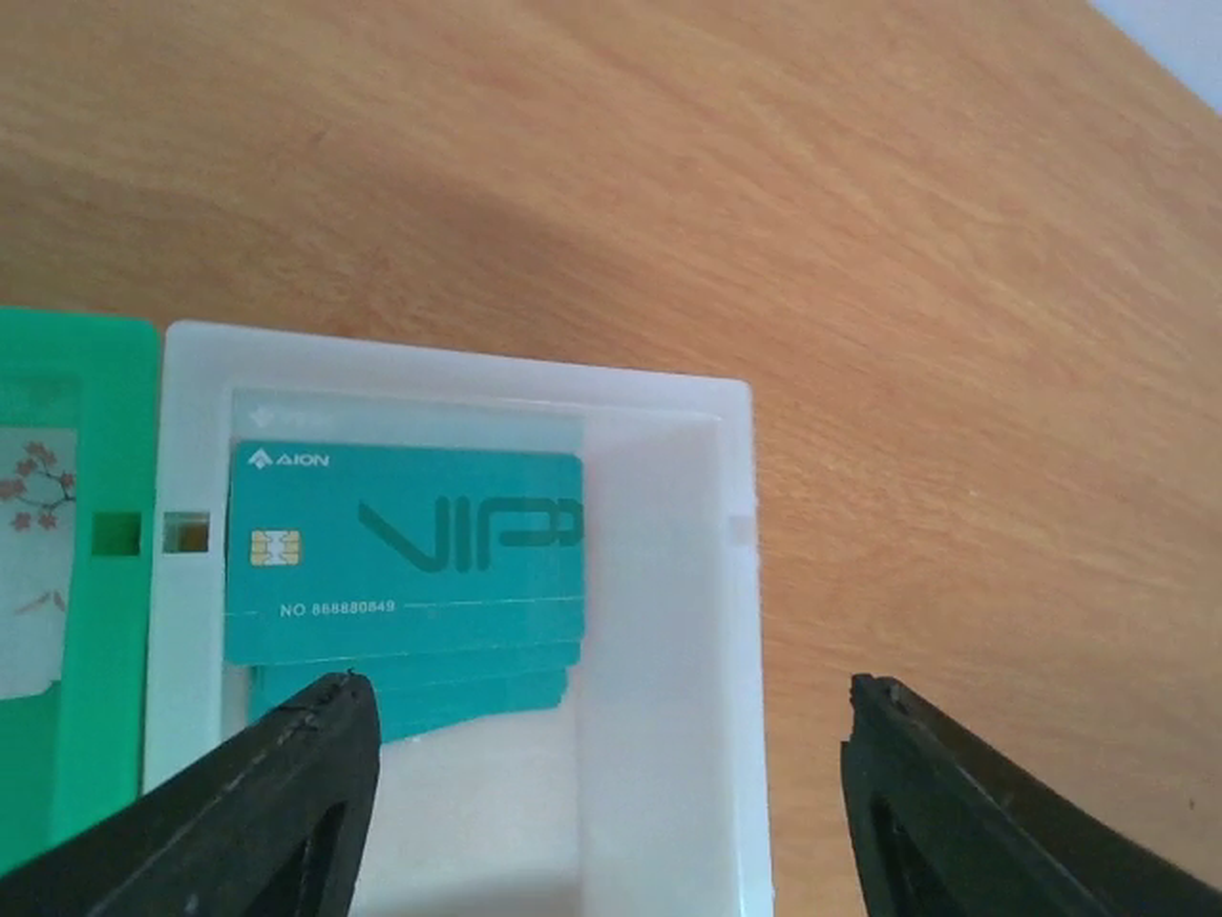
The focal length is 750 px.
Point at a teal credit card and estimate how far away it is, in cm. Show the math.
Pixel: (367, 549)
Edge pixels: (404, 447), (404, 654)
Apparent size = 654 − 447 = 207 px
True size ≈ 5.4 cm
Distance = focal length × true size / apparent size = 750 × 5.4 / 207 = 19.6 cm
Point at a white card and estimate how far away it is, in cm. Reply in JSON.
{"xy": [35, 457], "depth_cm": 16.2}
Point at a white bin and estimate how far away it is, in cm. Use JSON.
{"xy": [617, 803], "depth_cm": 20.6}
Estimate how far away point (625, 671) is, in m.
0.20
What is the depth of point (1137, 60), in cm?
43.4
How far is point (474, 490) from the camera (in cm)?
20.6
